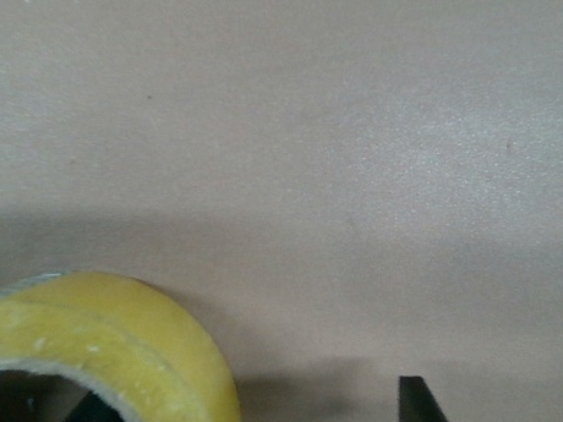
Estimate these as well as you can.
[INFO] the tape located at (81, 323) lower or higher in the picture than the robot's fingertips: higher
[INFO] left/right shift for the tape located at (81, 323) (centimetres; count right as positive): -4.1
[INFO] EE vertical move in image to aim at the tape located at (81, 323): up
